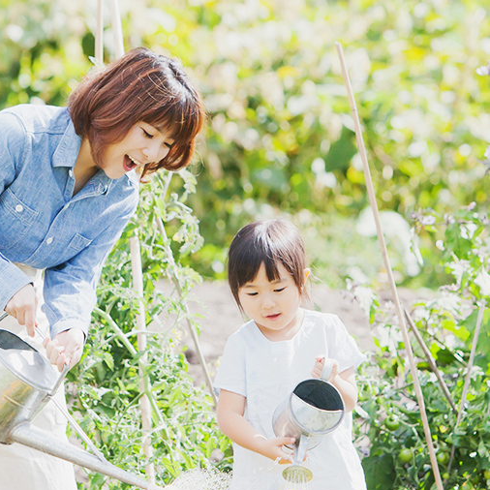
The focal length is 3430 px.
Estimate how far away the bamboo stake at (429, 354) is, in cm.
751.6
